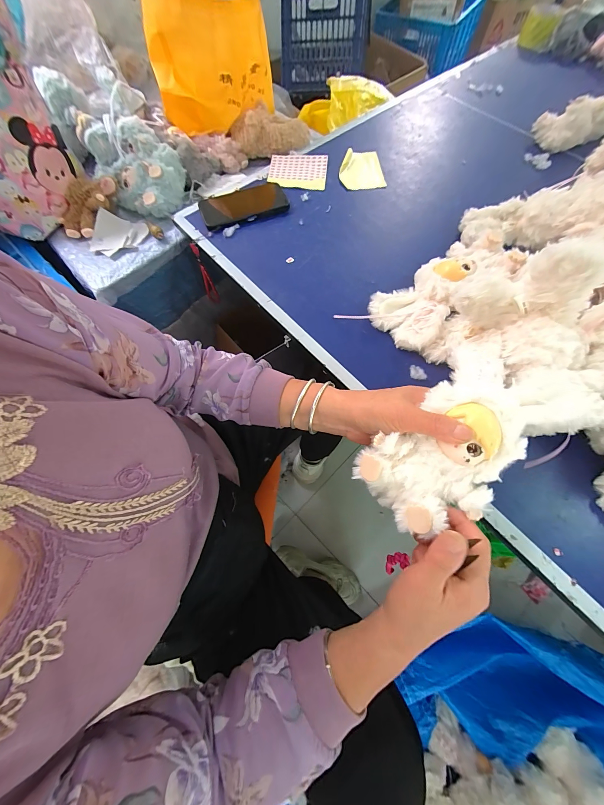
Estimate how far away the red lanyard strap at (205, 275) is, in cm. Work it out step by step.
Edge pixels: (189, 243), (215, 301)
True span ≈ 13.8 cm
Apparent span = √((215 - 189)² + (301 - 243)²) = 64 px
Focal length ≈ 280 px
Depth = focal length · true span / apparent span = 280 · 13.8 / 64 = 60.4 cm
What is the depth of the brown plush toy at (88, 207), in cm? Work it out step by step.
Edge pixels: (85, 176), (85, 238)
True span ≈ 12.2 cm
Apparent span = 238 - 176 = 62 px
Depth = focal length · true span / apparent span = 280 · 12.2 / 62 = 55.1 cm
